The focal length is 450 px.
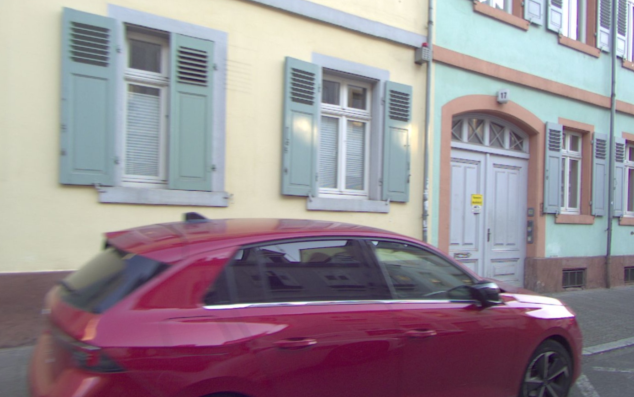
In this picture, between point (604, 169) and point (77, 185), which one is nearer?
point (77, 185)

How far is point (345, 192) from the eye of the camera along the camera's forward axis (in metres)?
6.94

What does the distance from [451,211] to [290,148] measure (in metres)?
3.61

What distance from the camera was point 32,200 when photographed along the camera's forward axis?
4599mm

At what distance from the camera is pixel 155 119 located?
17.8 feet

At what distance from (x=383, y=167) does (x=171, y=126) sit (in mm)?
3222

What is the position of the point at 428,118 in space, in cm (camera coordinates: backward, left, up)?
(-759, -185, 127)

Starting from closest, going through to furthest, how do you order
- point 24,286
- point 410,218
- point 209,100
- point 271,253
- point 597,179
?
point 271,253
point 24,286
point 209,100
point 410,218
point 597,179

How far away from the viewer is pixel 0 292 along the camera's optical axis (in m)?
4.41

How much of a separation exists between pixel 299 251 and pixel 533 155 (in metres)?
7.95

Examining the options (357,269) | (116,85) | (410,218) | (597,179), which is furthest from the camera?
(597,179)

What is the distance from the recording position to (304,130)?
6282 millimetres

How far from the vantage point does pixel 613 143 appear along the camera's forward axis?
10583 millimetres

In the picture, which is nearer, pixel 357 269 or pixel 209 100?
pixel 357 269

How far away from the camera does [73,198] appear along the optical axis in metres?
4.81

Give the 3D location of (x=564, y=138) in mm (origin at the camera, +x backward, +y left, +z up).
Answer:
(-10086, -5483, 1268)

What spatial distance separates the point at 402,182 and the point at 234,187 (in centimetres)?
283

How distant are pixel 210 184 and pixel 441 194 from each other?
4038mm

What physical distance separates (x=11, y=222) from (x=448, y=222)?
6.59m

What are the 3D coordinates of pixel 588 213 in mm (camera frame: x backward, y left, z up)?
(-10115, -6062, -321)

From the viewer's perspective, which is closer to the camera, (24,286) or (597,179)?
(24,286)

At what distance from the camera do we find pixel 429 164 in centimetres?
756

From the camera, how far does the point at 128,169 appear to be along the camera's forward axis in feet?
17.6
